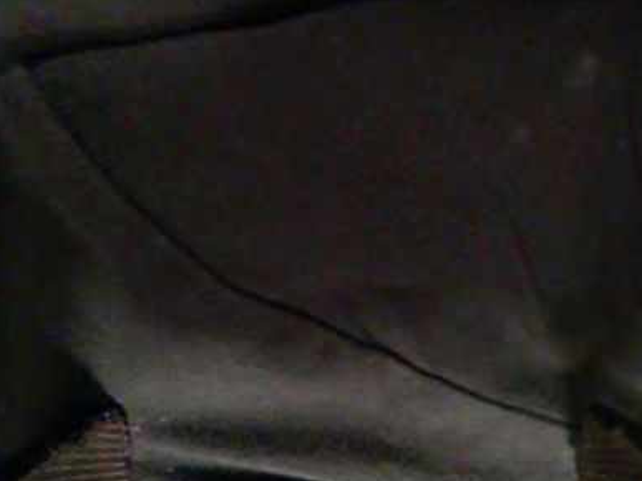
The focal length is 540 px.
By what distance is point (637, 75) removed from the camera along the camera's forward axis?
8.4 centimetres

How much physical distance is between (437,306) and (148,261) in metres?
0.05

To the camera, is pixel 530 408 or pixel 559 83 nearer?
pixel 559 83

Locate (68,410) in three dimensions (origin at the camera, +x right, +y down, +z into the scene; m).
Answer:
(-0.045, 0.030, 0.097)

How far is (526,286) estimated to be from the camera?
0.311ft

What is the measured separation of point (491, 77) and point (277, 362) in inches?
2.34

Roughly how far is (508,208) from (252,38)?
0.05 metres

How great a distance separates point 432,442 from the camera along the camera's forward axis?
105 millimetres

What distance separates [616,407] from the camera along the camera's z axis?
10.1cm

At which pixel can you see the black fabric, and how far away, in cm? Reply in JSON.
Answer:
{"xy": [354, 208], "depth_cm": 8.7}

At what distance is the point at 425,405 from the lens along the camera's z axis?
0.333 feet

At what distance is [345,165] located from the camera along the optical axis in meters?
0.09

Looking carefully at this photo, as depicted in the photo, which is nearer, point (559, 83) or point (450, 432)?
point (559, 83)

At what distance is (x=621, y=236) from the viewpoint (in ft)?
0.30

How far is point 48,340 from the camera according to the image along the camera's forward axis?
9.2cm

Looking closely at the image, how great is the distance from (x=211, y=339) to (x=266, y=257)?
1.7 centimetres

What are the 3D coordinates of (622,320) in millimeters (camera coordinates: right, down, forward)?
(55, 15, 96)
